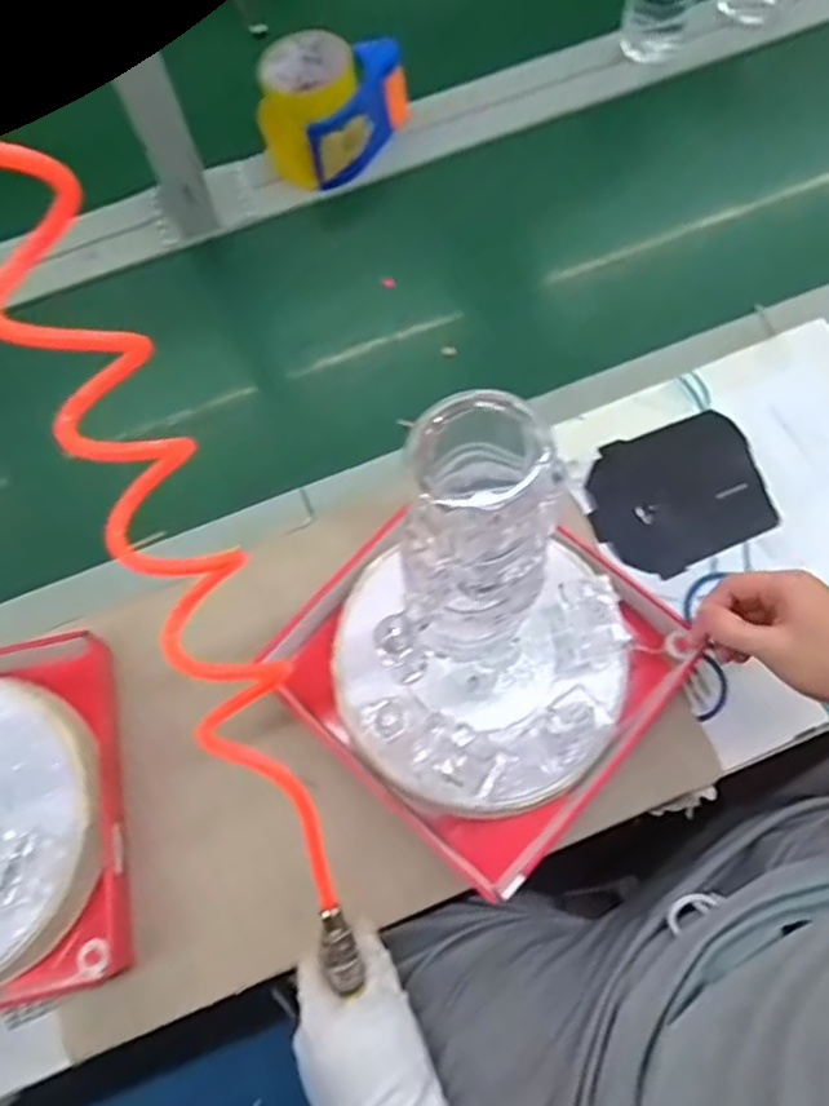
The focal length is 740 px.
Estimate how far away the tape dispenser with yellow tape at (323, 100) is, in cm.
74.0
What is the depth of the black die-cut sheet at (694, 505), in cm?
62.1
